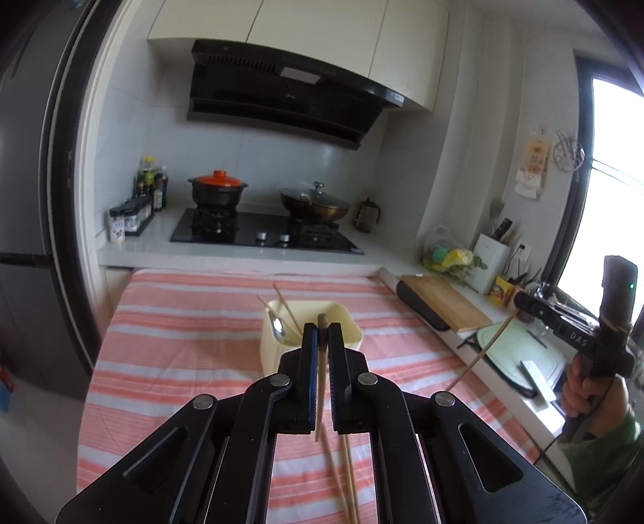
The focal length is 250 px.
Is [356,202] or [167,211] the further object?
[356,202]

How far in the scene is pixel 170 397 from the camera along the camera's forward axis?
32.8cm

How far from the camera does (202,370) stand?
0.404 m

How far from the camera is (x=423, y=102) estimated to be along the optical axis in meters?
0.906

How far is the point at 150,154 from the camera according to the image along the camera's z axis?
3.002 ft

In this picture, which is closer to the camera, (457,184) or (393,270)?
(393,270)

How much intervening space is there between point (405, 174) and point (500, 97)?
2.262ft

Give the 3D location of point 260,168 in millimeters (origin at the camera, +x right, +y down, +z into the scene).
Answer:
(-303, -504, 1180)

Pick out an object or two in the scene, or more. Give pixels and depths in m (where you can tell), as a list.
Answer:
- cream utensil holder (346,323)
- spoon (278,327)
- wooden chopstick (321,379)
- pink-striped cloth (181,343): 0.447 m

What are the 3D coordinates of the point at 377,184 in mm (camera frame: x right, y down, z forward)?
(336, -479, 1372)

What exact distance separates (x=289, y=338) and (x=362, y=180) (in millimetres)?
1189

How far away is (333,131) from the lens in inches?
44.41

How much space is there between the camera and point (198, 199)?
85.7cm

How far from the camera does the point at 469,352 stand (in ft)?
1.848

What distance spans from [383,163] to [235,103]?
0.872 metres

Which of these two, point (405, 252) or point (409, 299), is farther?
point (405, 252)

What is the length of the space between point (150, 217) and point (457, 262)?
130.4 cm

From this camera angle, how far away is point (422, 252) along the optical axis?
1.134 m
